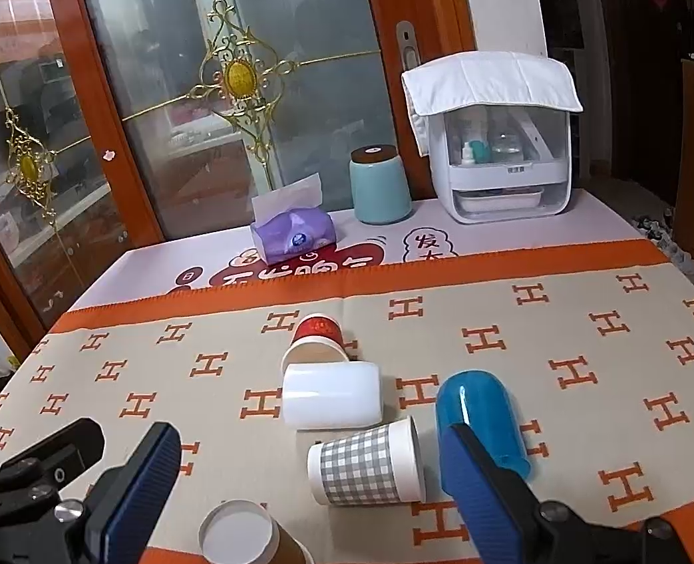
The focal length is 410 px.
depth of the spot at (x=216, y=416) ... 418 millimeters.
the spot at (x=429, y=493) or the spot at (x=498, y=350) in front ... The spot at (x=429, y=493).
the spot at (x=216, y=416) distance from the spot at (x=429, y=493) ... 246 millimeters.
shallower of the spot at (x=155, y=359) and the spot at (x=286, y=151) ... The spot at (x=155, y=359).
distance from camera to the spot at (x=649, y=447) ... 281 millimeters.
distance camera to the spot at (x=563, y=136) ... 613 millimeters.
